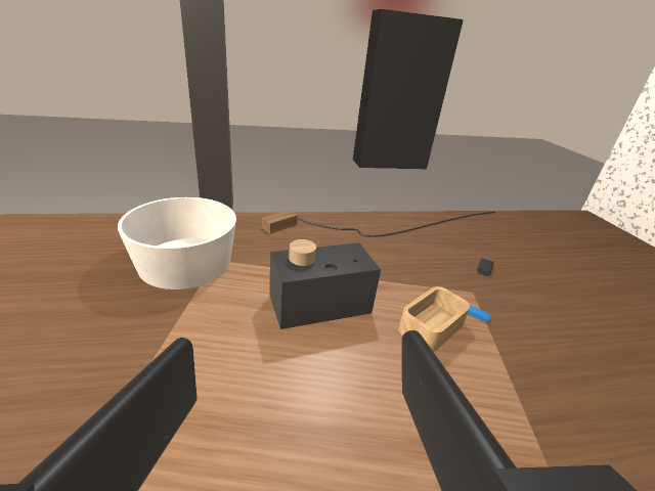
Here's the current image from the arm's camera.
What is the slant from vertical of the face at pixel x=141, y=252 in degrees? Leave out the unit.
9
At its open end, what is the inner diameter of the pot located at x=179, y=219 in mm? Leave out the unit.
130
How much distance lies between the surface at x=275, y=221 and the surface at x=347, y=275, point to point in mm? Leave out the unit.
223
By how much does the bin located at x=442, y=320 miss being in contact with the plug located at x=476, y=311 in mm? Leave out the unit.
17
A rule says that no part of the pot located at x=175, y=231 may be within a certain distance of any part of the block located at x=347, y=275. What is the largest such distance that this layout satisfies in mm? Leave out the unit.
66
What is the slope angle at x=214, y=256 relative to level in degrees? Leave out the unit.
81
